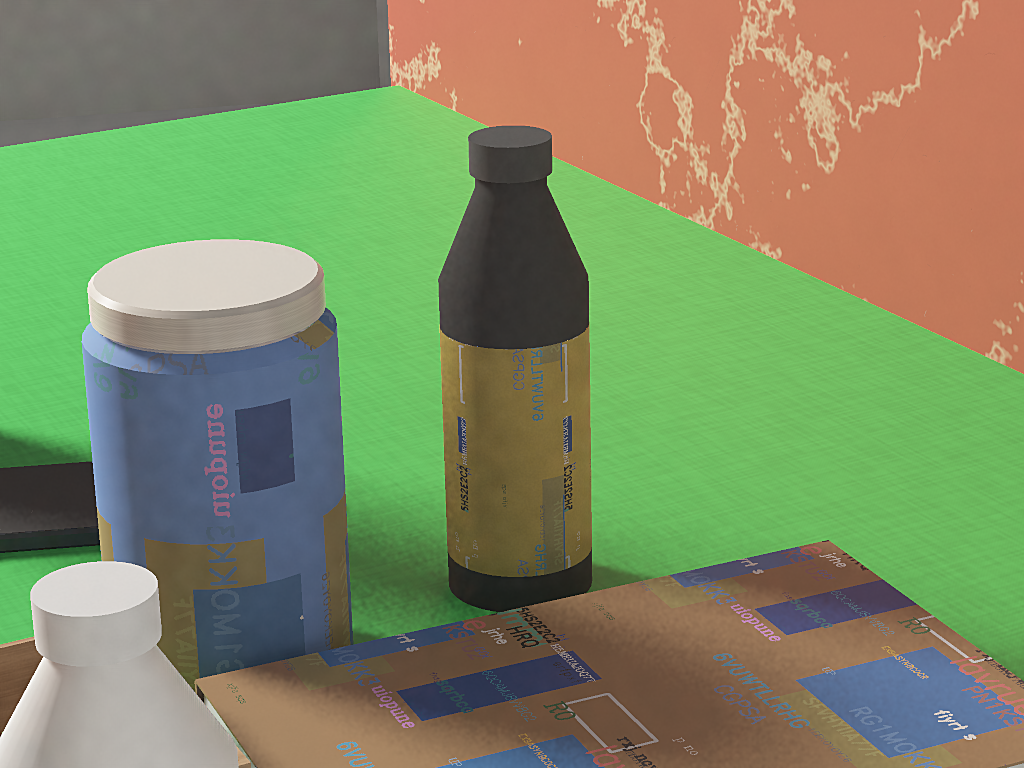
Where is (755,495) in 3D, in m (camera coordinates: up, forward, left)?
(-0.046, 1.016, -0.100)

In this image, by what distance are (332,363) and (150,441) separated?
0.07m

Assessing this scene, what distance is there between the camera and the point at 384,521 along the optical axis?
1.00m

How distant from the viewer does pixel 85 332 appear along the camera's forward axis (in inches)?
32.87

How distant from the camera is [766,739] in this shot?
0.77 meters

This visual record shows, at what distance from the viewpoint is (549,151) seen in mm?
878

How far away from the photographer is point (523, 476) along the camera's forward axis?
2.952 feet

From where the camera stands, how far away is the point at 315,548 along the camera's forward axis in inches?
33.04

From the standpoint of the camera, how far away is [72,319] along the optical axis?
4.062 ft

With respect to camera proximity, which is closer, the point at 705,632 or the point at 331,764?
the point at 331,764

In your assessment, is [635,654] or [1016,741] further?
[635,654]

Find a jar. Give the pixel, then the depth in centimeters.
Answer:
[222,448], 80.8 centimeters

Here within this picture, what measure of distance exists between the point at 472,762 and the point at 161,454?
148 millimetres

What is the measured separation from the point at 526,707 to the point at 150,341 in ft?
0.56

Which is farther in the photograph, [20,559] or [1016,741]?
[20,559]

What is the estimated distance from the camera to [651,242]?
52.50 inches

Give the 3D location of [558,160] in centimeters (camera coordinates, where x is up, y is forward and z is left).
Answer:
(13.5, 148.7, -2.8)

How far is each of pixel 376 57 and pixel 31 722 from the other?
1.75 meters
